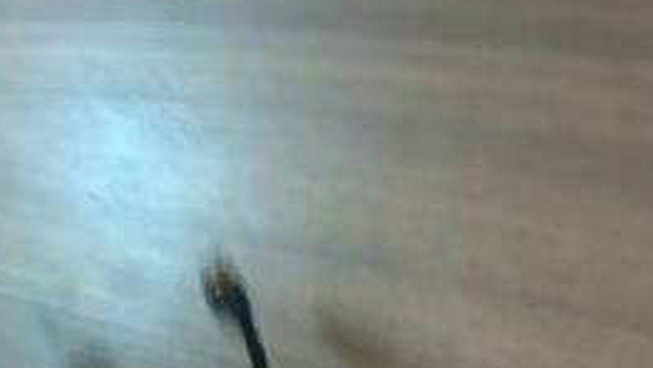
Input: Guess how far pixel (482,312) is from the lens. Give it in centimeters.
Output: 32.5 cm
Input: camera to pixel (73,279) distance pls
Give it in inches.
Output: 15.4 in
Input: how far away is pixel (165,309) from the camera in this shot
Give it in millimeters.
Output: 370 mm
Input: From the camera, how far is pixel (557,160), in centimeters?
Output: 33.1 cm
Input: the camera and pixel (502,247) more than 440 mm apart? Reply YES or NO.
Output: NO
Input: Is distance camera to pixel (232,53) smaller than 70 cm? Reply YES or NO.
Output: YES
